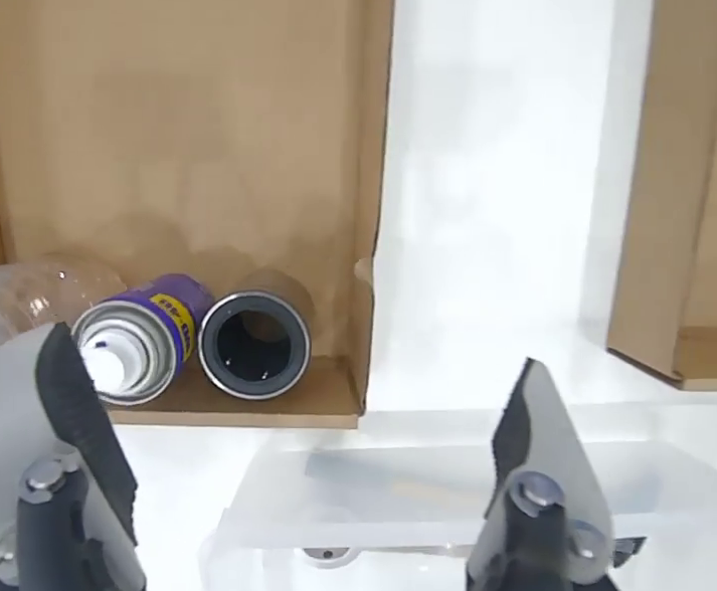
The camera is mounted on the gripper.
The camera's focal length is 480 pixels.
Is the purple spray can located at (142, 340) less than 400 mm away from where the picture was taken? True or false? true
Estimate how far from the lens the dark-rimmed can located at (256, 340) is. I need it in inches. 9.2 in
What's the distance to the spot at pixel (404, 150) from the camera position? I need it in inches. 10.7 in
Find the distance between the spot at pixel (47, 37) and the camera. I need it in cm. 24.4 cm
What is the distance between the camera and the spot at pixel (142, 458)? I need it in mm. 294 mm
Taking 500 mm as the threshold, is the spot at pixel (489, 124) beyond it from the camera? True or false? false
